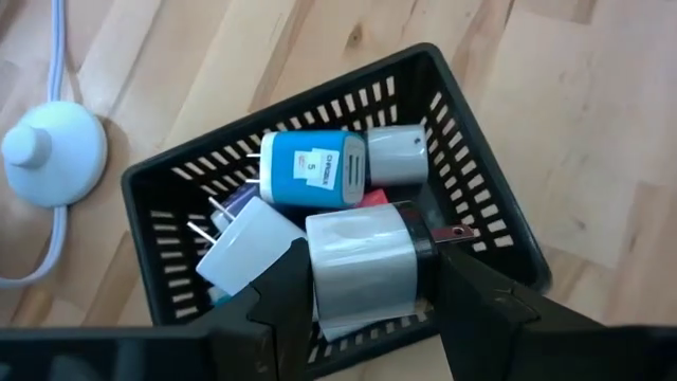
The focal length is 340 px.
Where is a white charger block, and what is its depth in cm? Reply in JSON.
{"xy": [360, 269], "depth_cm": 8.7}
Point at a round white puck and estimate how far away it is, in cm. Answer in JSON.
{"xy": [53, 159], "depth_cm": 20.5}
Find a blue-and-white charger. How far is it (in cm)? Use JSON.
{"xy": [312, 170], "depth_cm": 13.5}
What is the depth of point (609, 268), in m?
0.169
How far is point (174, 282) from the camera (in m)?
0.153
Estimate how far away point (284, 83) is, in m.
0.211
